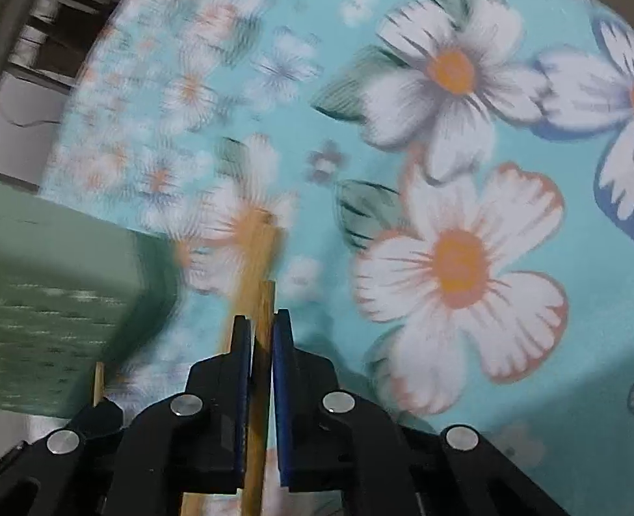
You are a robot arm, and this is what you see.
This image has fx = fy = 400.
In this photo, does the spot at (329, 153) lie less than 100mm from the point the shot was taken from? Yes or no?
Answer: no
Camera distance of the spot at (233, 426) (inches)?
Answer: ~3.0in
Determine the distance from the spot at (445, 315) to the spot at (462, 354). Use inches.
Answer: ~0.5in
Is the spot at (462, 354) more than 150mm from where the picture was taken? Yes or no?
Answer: no
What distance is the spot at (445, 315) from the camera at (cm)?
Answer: ~10.6cm
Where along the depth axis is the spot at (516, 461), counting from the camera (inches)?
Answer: ~3.3in
